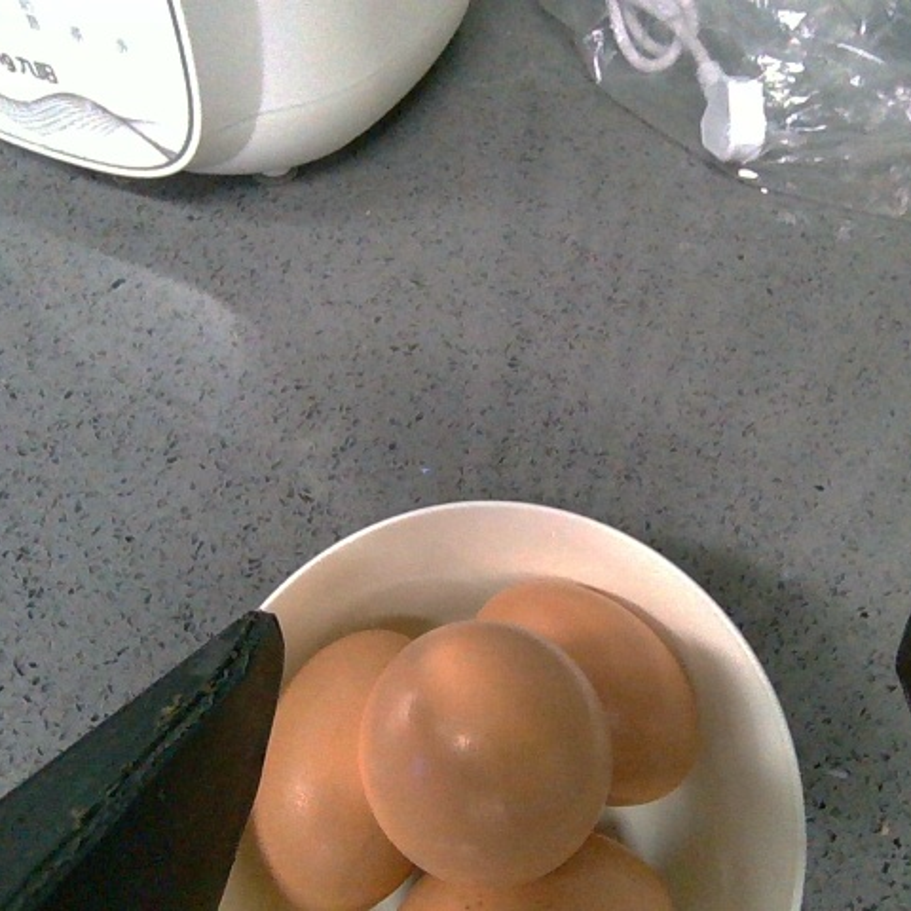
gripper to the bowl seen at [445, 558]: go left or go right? It's left for the bowl seen at [445, 558].
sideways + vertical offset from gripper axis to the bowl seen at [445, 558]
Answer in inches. It's 1.0 inches left and 1.5 inches down.
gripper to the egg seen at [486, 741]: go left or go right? It's left for the egg seen at [486, 741].
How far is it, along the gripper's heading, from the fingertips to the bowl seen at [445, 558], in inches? 2.6 inches forward.
